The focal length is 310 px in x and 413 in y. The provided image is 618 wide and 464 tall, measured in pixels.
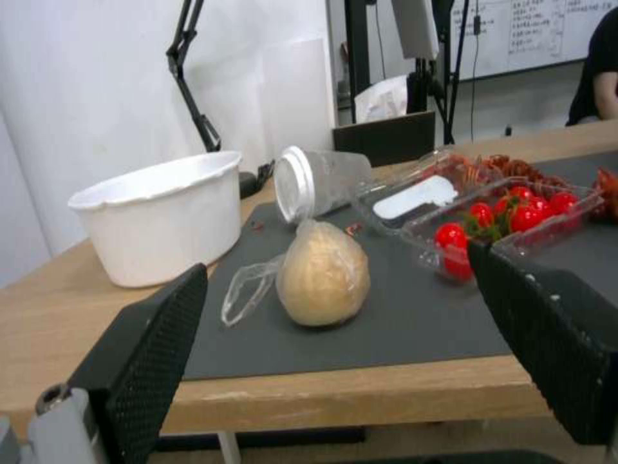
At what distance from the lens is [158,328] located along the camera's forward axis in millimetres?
84

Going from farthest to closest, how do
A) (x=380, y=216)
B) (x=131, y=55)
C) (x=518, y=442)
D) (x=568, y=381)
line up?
(x=518, y=442) → (x=131, y=55) → (x=380, y=216) → (x=568, y=381)

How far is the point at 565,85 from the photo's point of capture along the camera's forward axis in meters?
2.417

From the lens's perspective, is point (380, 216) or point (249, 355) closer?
point (249, 355)

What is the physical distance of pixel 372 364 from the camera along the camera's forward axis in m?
0.228

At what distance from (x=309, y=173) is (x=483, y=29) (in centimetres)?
242.6

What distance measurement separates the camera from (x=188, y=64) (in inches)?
31.52

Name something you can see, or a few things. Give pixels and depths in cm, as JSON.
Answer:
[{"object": "bun", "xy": [324, 273], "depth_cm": 25.3}]

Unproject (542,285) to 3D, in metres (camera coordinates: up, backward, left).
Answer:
(-0.010, -0.083, -0.063)

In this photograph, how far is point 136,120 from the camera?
0.833 meters

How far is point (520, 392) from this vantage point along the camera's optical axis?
19.6 centimetres

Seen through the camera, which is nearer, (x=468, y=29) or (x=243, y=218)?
(x=243, y=218)

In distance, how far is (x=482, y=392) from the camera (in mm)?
200

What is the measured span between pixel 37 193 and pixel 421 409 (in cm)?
113.3

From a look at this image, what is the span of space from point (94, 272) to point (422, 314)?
18.25 inches

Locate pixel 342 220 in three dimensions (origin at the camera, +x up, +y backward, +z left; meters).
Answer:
(0.019, -0.473, -0.050)

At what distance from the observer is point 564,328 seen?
0.074m

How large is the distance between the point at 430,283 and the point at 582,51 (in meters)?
2.867
